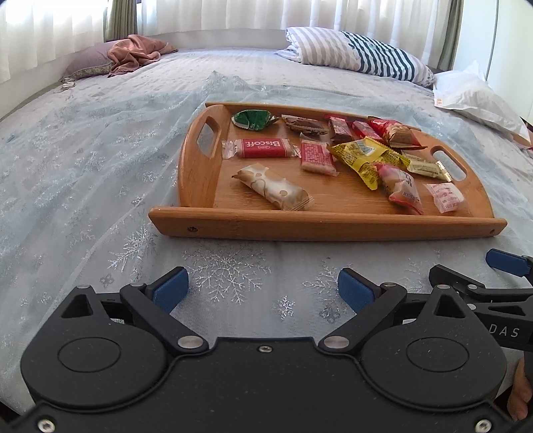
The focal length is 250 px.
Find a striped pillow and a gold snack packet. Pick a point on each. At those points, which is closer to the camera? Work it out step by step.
Striped pillow: pixel (313, 45), depth ≈ 96.9 cm
Gold snack packet: pixel (283, 194), depth ≈ 19.8 cm
Comparison: 19.8 < 96.9
Closer to the camera: gold snack packet
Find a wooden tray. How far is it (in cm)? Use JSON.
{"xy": [243, 214], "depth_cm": 17.0}
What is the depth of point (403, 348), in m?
0.05
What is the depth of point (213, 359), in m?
0.05
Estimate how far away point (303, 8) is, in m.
1.19
